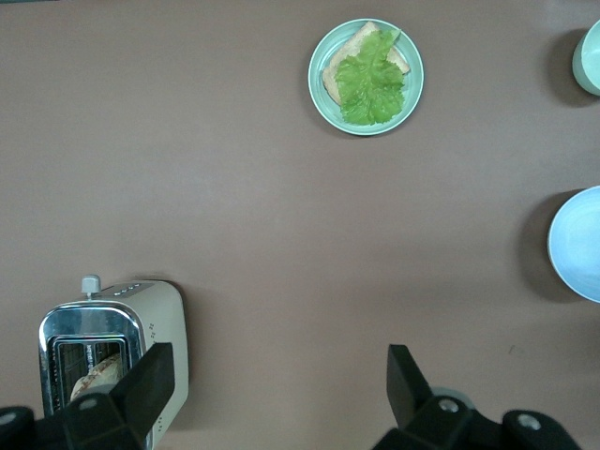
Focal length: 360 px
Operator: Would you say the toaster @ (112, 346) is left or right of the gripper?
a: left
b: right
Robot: a
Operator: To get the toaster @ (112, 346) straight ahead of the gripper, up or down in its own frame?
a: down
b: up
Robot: a
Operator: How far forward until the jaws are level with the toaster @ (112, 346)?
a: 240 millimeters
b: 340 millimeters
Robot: b
